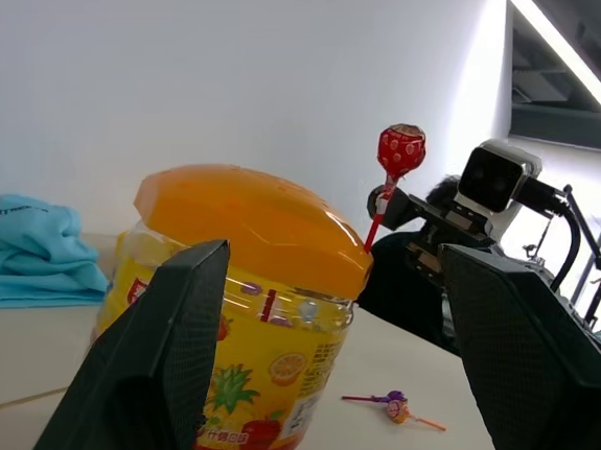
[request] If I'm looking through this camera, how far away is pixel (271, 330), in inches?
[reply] 7.3 inches
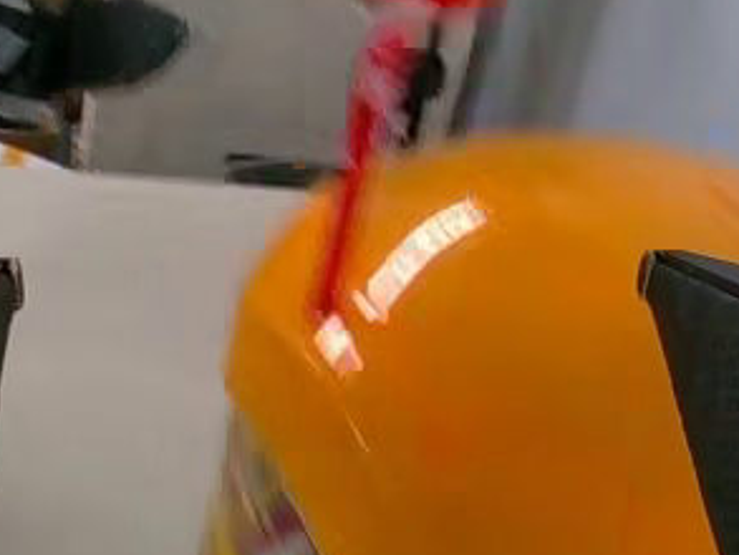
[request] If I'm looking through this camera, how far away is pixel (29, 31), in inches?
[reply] 11.3 inches
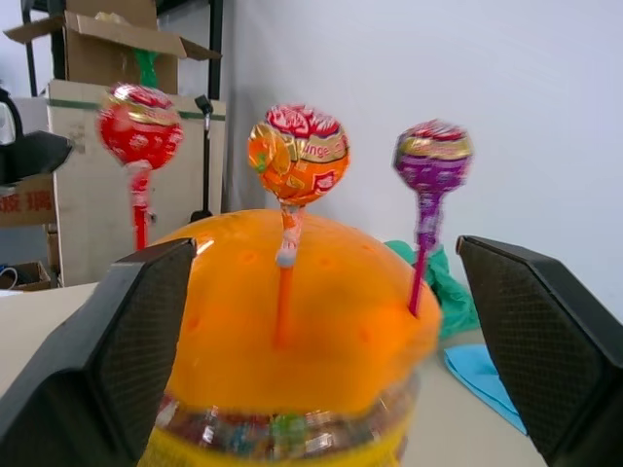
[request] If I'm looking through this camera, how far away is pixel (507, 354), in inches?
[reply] 3.1 inches
